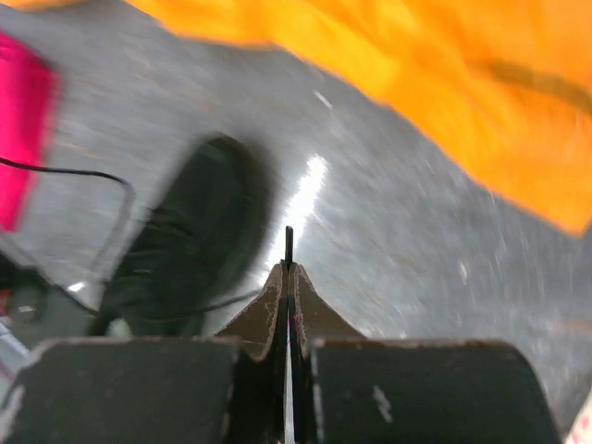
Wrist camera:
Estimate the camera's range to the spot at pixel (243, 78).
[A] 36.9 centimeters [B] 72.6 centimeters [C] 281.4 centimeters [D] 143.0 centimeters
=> A
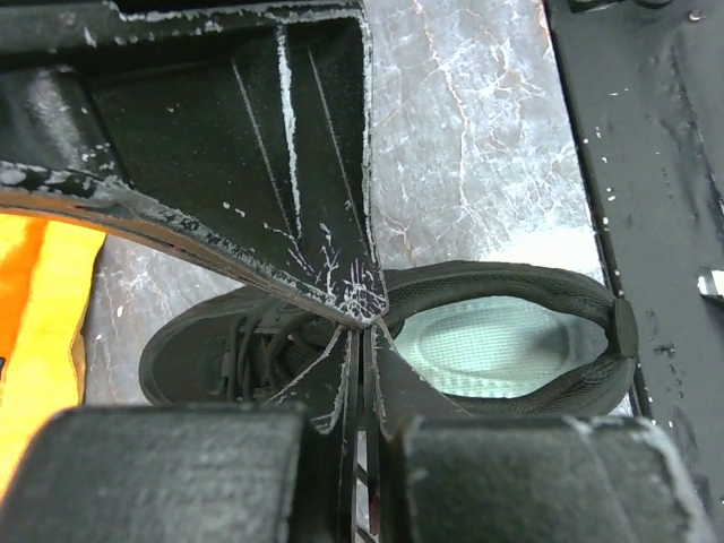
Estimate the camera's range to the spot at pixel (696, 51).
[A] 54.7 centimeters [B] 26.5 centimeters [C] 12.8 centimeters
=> B
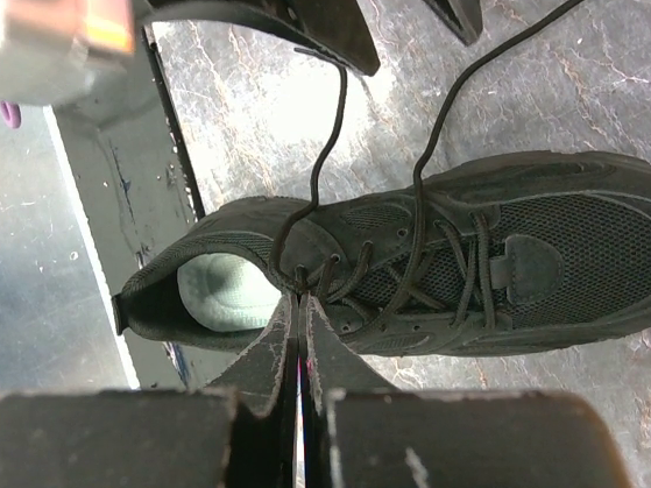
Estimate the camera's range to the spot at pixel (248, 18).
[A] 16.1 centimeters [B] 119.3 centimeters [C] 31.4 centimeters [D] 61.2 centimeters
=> A
